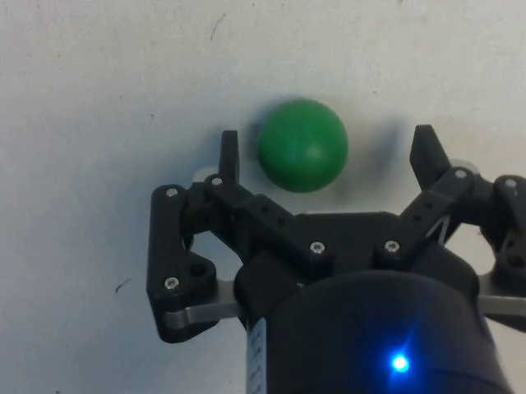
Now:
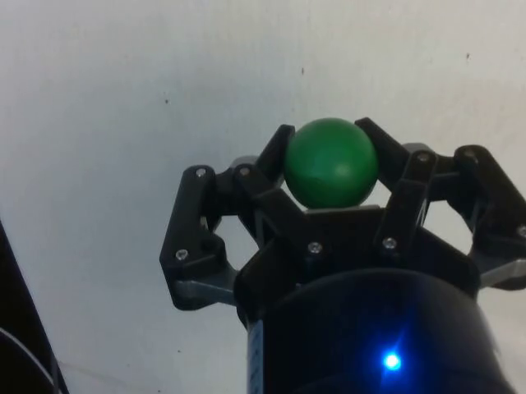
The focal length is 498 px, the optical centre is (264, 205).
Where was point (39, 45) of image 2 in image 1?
out of view
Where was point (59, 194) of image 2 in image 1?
out of view
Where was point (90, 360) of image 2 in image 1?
out of view
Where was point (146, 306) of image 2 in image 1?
out of view
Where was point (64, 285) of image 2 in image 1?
out of view
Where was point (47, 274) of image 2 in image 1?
out of view
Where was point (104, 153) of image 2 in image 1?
out of view
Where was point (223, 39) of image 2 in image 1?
out of view
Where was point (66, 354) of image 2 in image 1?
out of view
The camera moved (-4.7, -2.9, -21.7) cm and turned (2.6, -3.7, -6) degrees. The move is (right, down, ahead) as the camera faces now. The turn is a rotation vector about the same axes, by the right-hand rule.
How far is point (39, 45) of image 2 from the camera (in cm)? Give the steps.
Same point in image 1: out of view, so can't triangulate
Depth by eye ≈ 39.7 cm
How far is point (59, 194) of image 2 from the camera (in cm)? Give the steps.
Same point in image 1: out of view, so can't triangulate
Depth by eye ≈ 48.1 cm
